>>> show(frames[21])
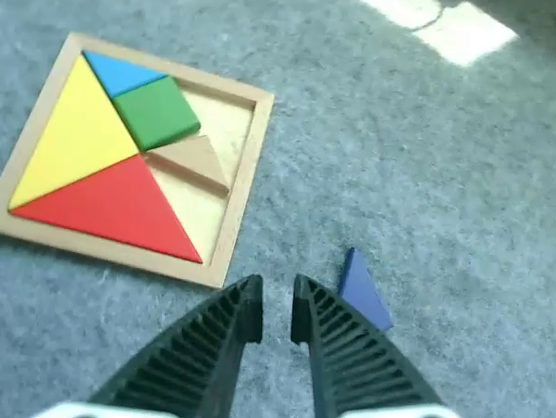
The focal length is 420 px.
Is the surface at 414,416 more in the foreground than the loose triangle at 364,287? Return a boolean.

True

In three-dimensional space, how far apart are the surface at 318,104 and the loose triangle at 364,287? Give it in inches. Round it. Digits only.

5

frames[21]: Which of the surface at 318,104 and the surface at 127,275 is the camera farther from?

surface at 318,104

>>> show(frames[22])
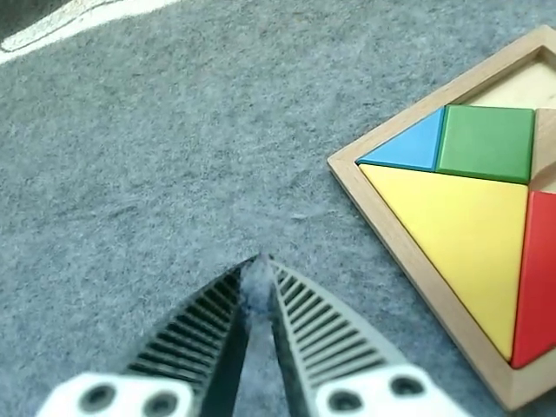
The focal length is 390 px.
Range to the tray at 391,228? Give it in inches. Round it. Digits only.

7

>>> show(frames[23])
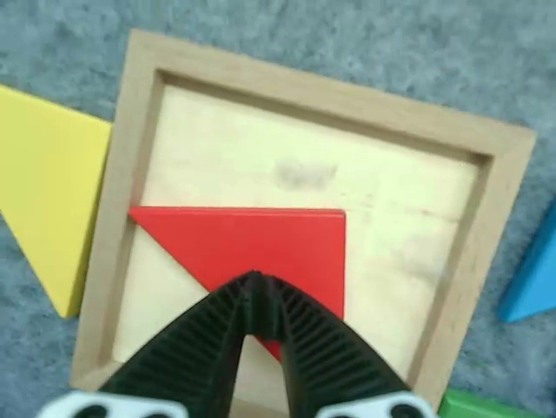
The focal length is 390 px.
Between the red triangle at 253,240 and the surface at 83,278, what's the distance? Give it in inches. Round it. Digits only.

2

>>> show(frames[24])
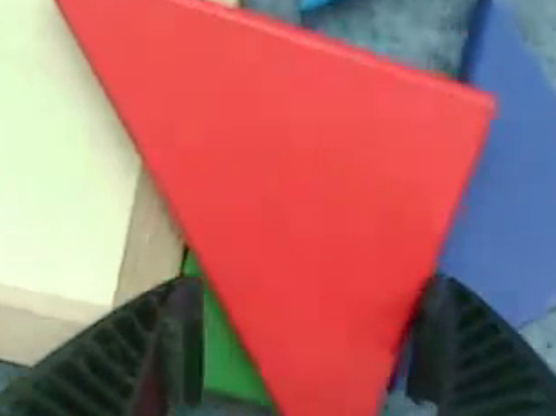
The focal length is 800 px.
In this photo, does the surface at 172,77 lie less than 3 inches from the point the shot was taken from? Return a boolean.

False

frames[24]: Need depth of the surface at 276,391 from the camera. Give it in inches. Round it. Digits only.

5

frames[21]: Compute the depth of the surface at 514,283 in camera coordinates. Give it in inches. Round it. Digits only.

10

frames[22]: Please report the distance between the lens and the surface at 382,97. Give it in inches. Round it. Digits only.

8

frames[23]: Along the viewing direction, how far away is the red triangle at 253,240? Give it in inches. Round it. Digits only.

5

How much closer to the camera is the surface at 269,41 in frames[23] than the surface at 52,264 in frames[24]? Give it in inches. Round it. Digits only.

1

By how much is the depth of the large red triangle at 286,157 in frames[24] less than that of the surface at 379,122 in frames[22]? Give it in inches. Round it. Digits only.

3

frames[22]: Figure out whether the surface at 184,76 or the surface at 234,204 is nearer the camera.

surface at 234,204

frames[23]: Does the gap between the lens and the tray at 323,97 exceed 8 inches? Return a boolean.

False

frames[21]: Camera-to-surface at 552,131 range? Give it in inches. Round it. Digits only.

11

